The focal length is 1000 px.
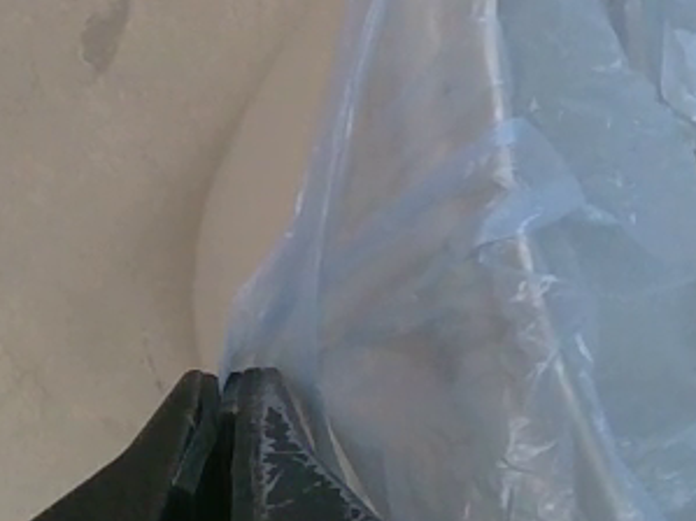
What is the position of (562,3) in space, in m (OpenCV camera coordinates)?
(0.026, -0.031, 0.121)

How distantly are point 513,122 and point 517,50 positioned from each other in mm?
10

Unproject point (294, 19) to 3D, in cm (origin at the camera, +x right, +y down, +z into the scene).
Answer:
(-2.1, -9.1, 37.5)

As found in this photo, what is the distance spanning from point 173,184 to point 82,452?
96mm

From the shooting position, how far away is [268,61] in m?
0.37

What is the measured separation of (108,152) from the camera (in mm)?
343

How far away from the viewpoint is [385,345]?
0.12 meters

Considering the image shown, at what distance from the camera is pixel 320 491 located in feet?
0.32

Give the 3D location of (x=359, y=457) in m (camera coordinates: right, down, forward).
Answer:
(0.001, 0.025, 0.127)

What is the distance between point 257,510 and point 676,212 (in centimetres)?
7.2

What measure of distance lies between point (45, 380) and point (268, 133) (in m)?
0.12

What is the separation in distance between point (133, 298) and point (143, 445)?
234 millimetres

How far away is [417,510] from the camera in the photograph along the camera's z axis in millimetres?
119

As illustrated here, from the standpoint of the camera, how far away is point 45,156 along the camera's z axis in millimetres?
336

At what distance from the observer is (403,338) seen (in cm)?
12.2

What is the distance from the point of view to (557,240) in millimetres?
113

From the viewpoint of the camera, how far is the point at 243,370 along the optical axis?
5.65 inches

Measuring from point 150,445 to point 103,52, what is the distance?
26.5 cm

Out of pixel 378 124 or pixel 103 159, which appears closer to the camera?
pixel 378 124
